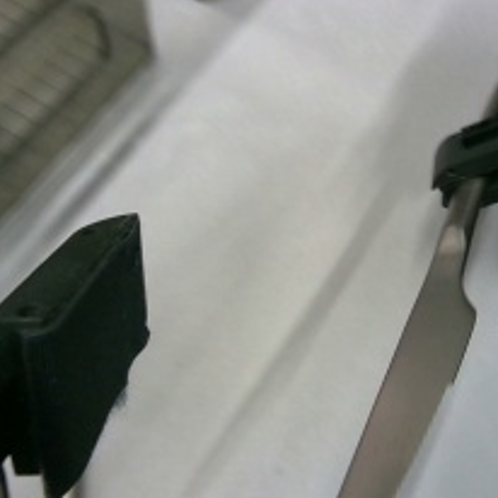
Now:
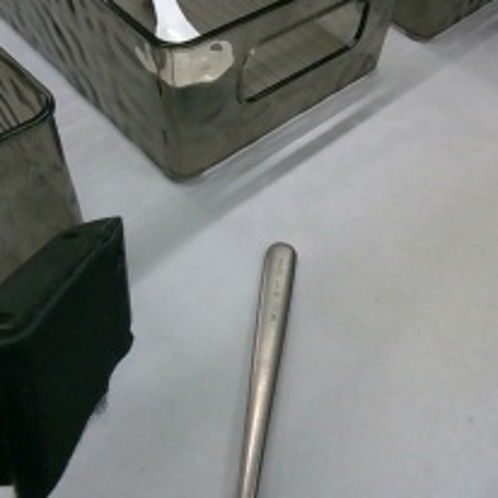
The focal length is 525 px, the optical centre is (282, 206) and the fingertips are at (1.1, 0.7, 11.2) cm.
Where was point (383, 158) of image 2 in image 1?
[172, 179]
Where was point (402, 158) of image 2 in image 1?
[194, 173]
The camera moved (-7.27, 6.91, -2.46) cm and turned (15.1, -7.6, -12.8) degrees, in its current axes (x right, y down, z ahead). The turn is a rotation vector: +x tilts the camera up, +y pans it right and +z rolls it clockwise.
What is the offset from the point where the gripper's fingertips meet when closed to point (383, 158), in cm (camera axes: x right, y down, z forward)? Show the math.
Match in image 1: (172, 179)
Lens distortion: small
Corrected for the turn = (172, 179) rotated by (-15.1, 7.6, 12.8) degrees = (235, 301)
Parallax in x = 235 - 383 = -148 px
Pixels from centre = 235 - 282 = -47 px
Depth = (focal length × move right - pixels from centre × move ahead) / parallax = (525 × (-7.27) - (-47) × (-2.46)) / (-148) = (-3816.75 - 115.62) / (-148) = -3932.37 / (-148) = 26.6 cm
Right of the camera = (x - centre x) × depth / focal length = (383 - 282) × 26.6 / 525 = 5.1 cm
Down from the camera = (y - centre y) × depth / focal length = (158 - 206) × 26.6 / 525 = -2.4 cm
Offset = (right, down, depth) - fingertips = (5.1, -2.4, 26.6) - (1.1, 0.7, 11.2) = (4.0, -3.1, 15.4) cm
Would the fingertips close on that exact spot? no
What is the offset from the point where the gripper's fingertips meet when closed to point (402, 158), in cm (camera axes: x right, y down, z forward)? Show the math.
Match in image 1: (194, 173)
Lens distortion: small
Corrected for the turn = (194, 173) rotated by (-15.1, 7.6, 12.8) degrees = (257, 300)
Parallax in x = 257 - 402 = -145 px
Pixels from centre = 257 - 282 = -25 px
Depth = (focal length × move right - pixels from centre × move ahead) / parallax = (525 × (-7.27) - (-25) × (-2.46)) / (-145) = (-3816.75 - 61.5) / (-145) = -3878.25 / (-145) = 26.7 cm
Right of the camera = (x - centre x) × depth / focal length = (402 - 282) × 26.7 / 525 = 6.1 cm
Down from the camera = (y - centre y) × depth / focal length = (158 - 206) × 26.7 / 525 = -2.4 cm
Offset = (right, down, depth) - fingertips = (6.1, -2.4, 26.7) - (1.1, 0.7, 11.2) = (5.0, -3.1, 15.5) cm
Would the fingertips close on that exact spot? no
